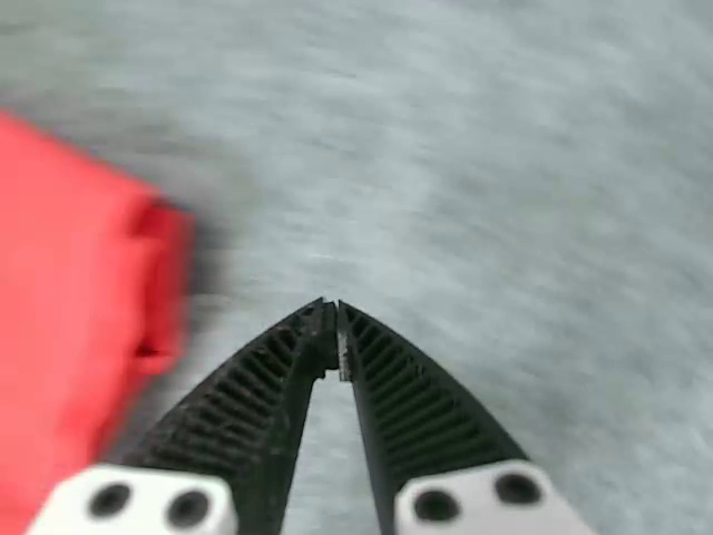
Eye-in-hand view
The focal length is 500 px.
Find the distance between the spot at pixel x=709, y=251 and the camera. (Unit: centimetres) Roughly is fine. 18 cm.
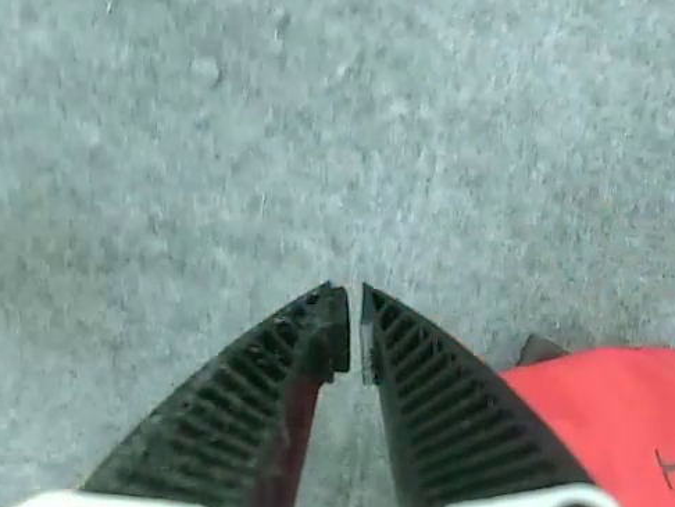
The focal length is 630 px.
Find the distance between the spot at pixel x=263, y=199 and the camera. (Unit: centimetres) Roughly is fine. 29 cm.
